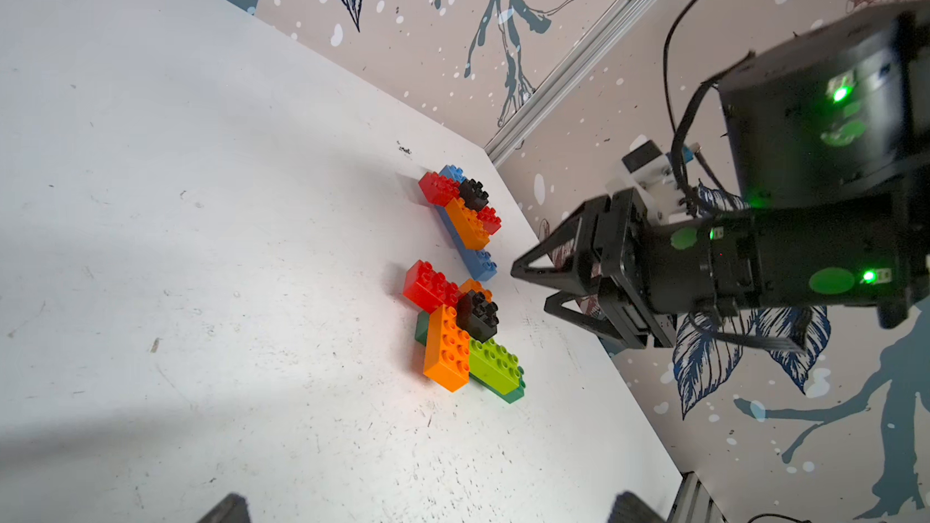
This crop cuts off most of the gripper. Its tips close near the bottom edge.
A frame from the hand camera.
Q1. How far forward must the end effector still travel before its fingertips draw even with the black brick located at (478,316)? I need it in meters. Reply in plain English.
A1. In the pointing direction, the distance still to close between the jaws and the black brick located at (478,316) is 0.217 meters.

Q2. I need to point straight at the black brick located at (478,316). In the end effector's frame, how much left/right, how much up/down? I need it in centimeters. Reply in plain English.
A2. The sideways and vertical offset from the gripper's axis to the black brick located at (478,316) is 4.3 centimeters right and 6.9 centimeters down.

